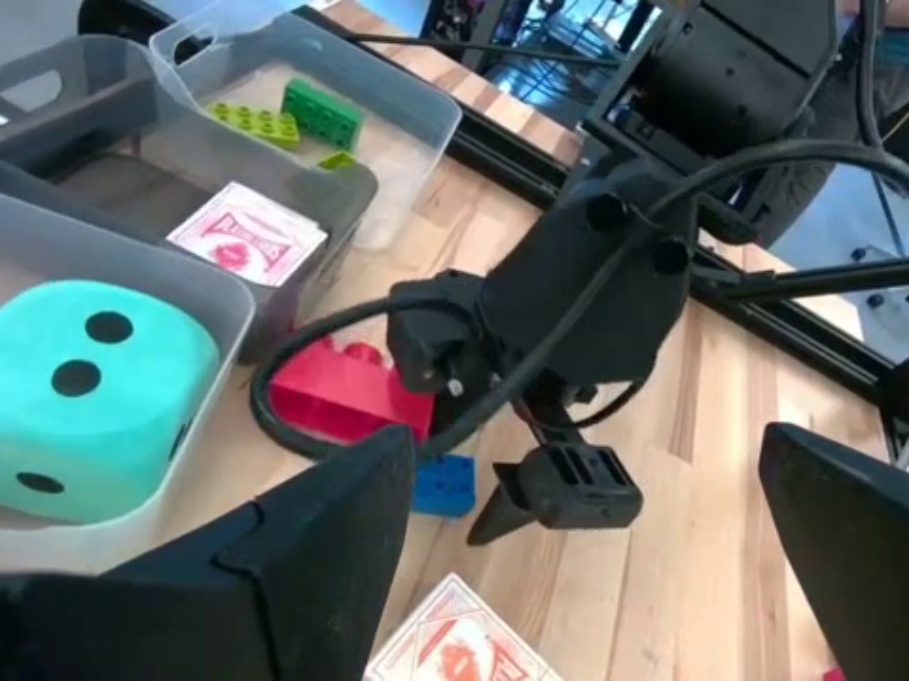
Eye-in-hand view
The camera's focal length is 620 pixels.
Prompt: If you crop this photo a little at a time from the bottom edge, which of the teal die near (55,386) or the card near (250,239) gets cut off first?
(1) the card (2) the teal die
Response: (2) the teal die

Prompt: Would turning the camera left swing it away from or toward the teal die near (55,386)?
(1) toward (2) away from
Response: (1) toward

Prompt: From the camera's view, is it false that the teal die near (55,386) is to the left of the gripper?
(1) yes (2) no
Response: (2) no

